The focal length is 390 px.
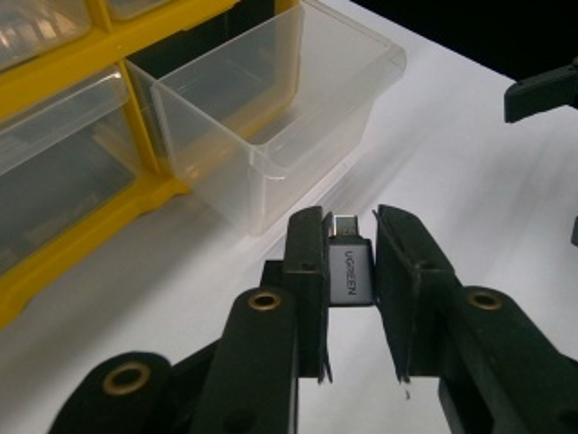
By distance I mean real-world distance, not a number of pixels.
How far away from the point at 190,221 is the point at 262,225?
0.065m

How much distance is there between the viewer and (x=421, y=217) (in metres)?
0.278

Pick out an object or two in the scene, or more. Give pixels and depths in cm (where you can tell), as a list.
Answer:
- glossy clear plastic drawer (288, 116)
- brushed-metal adapter (351, 272): 9.1 cm

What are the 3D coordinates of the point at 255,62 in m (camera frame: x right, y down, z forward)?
(-0.020, -0.094, 0.240)

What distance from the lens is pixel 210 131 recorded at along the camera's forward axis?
17.8 centimetres

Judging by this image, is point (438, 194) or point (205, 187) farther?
point (438, 194)

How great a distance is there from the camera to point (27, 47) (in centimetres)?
15.7

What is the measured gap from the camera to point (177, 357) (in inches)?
8.48

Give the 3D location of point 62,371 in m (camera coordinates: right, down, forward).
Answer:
(-0.117, 0.080, 0.208)

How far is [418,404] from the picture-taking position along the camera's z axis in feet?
0.683

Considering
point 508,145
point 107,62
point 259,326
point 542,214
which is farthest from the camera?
point 508,145

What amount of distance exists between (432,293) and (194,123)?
143mm

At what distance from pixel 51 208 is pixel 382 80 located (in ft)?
0.620

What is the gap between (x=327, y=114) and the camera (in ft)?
0.612

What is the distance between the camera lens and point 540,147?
32.7 centimetres

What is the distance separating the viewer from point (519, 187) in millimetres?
299

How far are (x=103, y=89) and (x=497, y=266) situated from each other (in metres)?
0.256

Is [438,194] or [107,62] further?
[438,194]
